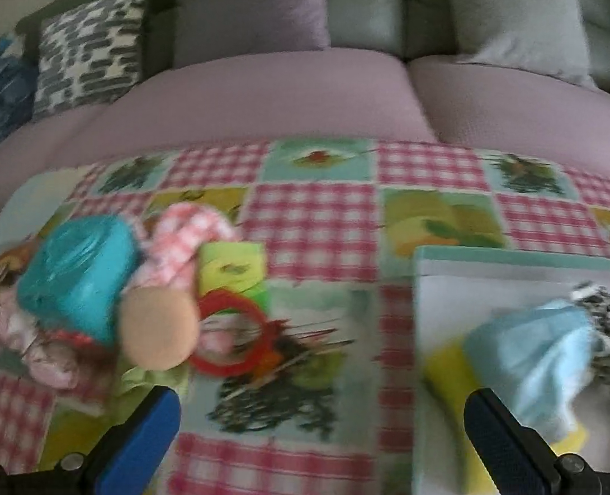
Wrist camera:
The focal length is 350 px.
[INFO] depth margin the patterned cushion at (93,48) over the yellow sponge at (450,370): 573 millimeters
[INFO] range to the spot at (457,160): 357 millimeters
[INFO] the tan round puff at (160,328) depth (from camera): 174 millimeters
